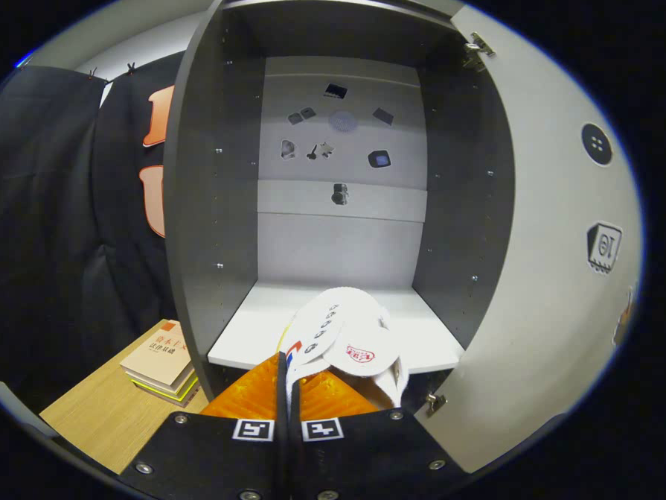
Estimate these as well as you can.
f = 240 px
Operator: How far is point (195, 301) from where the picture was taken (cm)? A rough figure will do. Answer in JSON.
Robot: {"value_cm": 22}
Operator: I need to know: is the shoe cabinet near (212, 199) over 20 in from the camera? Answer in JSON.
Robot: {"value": false}
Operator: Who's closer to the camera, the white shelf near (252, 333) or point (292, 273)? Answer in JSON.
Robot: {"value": "white shelf near (252, 333)"}
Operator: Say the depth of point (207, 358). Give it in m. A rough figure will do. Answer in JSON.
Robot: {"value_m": 0.23}
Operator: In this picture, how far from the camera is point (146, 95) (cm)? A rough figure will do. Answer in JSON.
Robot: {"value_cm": 55}
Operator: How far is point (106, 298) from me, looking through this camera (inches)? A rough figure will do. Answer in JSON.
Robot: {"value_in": 25}
